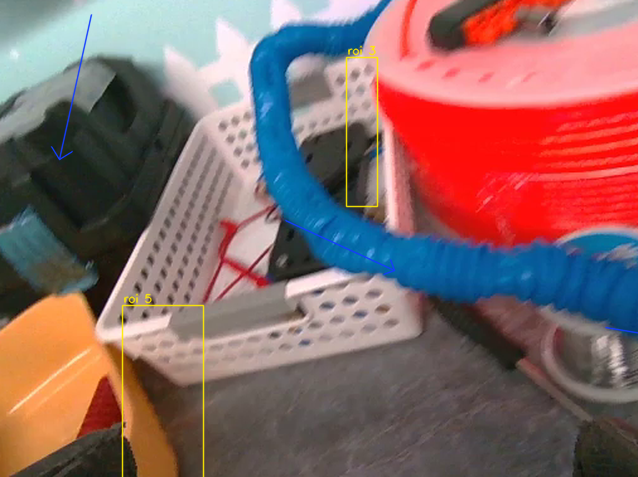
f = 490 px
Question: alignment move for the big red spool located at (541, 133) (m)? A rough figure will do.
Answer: Right by 0.10m / up by 0.03m

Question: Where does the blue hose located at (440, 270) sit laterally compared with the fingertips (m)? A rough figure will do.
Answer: Right by 0.04m

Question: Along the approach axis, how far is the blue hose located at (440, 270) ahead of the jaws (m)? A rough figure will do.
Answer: 0.12m

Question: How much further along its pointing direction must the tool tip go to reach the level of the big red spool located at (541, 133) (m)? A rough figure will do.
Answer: 0.18m

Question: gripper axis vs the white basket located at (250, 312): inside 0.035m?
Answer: No

